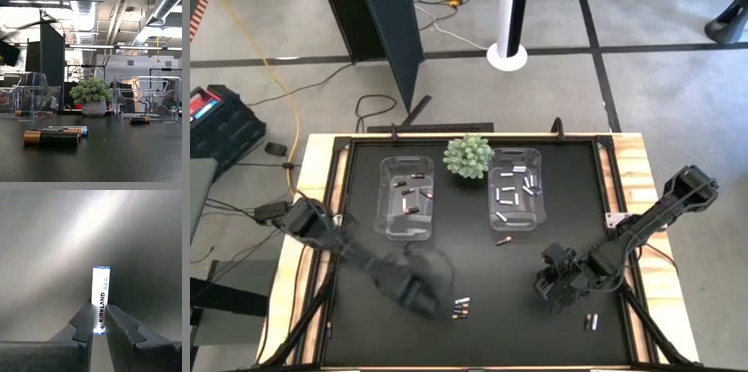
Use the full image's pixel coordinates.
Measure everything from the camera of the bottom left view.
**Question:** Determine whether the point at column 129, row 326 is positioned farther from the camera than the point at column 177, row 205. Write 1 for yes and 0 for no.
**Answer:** 0

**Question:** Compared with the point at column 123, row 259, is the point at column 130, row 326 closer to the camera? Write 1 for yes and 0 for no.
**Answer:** 1

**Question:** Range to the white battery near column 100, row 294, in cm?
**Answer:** That's 9.7 cm.

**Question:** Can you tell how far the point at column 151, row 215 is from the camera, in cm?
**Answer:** Looks like 9.4 cm.

